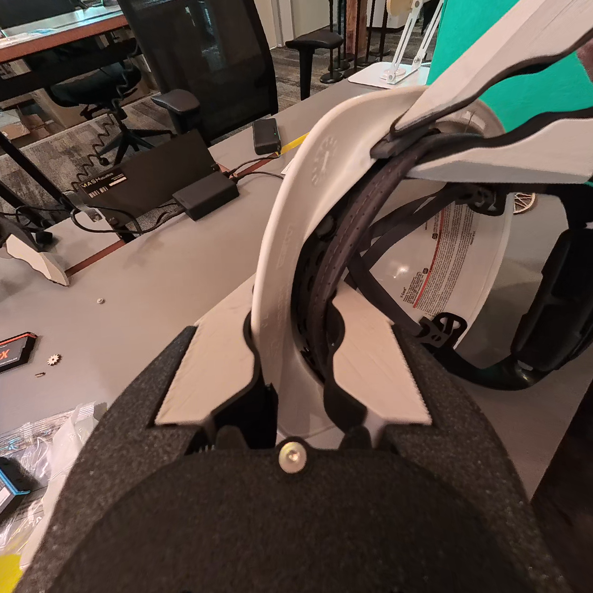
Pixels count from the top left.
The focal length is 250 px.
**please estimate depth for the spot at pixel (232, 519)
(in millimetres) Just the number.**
43

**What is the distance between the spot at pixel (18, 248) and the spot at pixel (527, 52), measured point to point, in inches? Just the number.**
21.7

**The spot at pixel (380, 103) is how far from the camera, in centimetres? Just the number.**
9.9

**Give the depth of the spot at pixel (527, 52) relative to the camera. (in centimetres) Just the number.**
7.9

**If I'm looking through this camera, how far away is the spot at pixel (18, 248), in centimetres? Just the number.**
36.0

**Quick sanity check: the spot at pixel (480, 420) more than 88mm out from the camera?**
No

